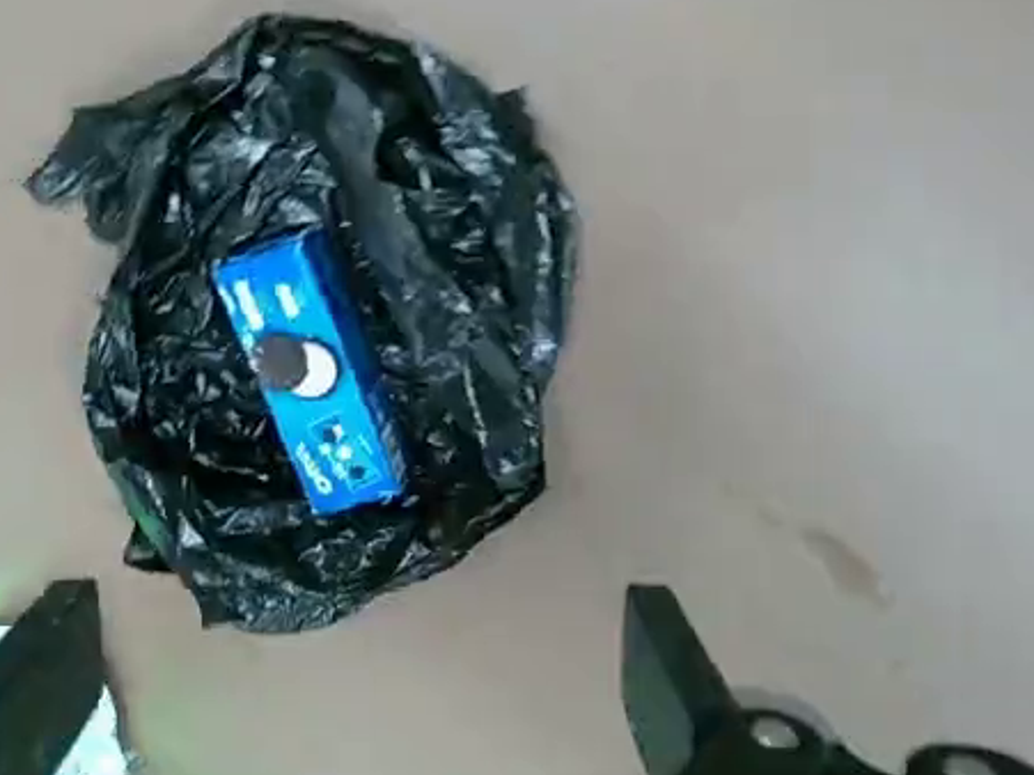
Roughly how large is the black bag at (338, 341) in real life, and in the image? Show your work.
Actual span ≈ 36.5 cm
Opposite edges: (250, 23), (405, 581)
Span in pixels = √((405 − 250)² + (581 − 23)²) = 579 px
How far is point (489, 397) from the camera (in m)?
0.50
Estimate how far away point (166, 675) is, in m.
0.70
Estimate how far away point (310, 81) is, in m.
0.50
